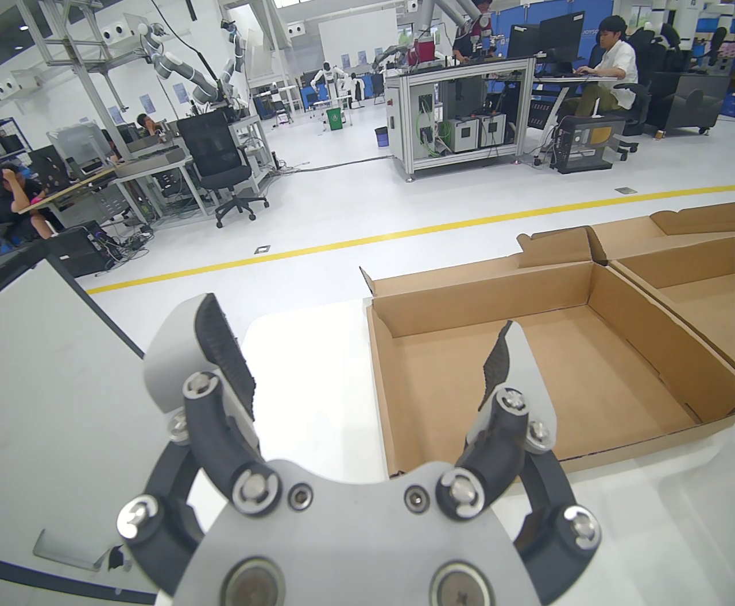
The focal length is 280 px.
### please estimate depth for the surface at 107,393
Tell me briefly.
The distance between the lens and the surface at 107,393 is 16.9 in.

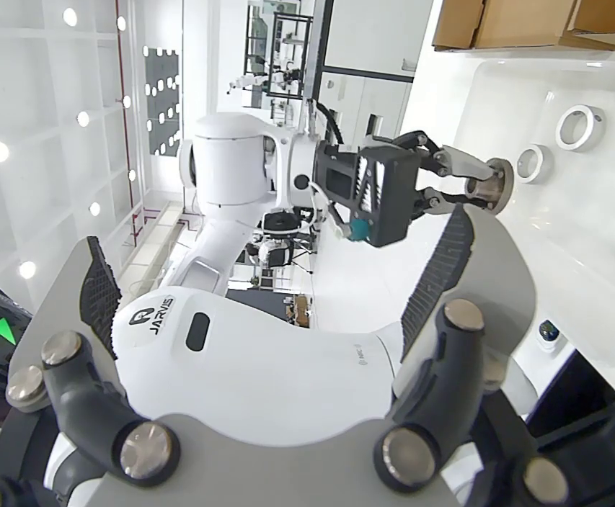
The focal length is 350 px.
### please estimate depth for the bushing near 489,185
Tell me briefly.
The distance between the lens and the bushing near 489,185 is 12.5 in.

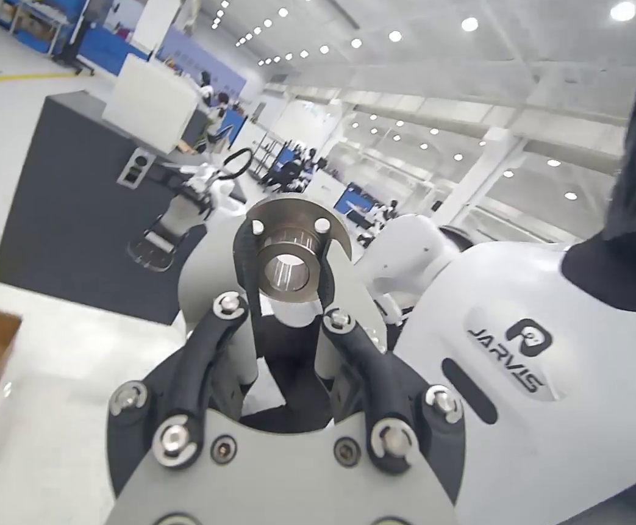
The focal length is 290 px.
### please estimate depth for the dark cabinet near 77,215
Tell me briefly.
The distance between the lens and the dark cabinet near 77,215 is 37.2 in.

